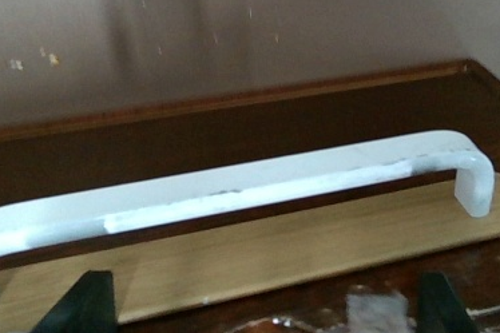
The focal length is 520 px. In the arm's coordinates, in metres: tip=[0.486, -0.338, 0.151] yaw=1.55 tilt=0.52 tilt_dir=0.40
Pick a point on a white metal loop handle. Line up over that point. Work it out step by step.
White metal loop handle: at (7, 230)
Spot straight below the gripper: (265, 292)
Error right in the image ≈ -0.069 m
Error up in the image ≈ 0.035 m
Image right, in the arm's axes = (cos(yaw), sin(yaw)) = (cos(1.55), sin(1.55)) = (0.021, 1.000)
Image up, in the arm's axes = (-sin(yaw), cos(yaw)) = (-1.000, 0.021)
Move = error right × image right + error up × image up = -0.069 × (0.021, 1.000) + 0.035 × (-1.000, 0.021) = (-0.036, -0.068) m
Goal = tip + move = (0.486, -0.338) + (-0.036, -0.068) = (0.450, -0.406) m
Length of the move = √((-0.036)² + (-0.068)²) = 0.077 m
Lined up before the move (within 0.02 m)? 0.077 ≥ 0.02, so no
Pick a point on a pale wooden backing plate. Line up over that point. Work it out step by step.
Pale wooden backing plate: at (203, 268)
Spot straight below the gripper: (265, 292)
Error right in the image ≈ -0.018 m
Error up in the image ≈ 0.004 m
Image right, in the arm's axes = (cos(yaw), sin(yaw)) = (cos(1.55), sin(1.55)) = (0.021, 1.000)
Image up, in the arm's axes = (-sin(yaw), cos(yaw)) = (-1.000, 0.021)
Move = error right × image right + error up × image up = -0.018 × (0.021, 1.000) + 0.004 × (-1.000, 0.021) = (-0.004, -0.018) m
Goal = tip + move = (0.486, -0.338) + (-0.004, -0.018) = (0.482, -0.356) m
Length of the move = √((-0.004)² + (-0.018)²) = 0.018 m
Lined up before the move (within 0.02 m)? 0.018 < 0.02, so yes
